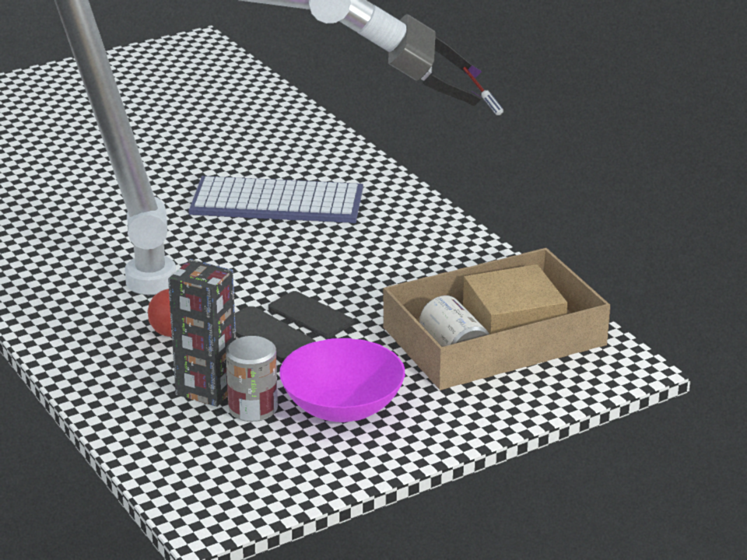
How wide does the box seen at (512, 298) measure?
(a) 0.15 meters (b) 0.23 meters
a

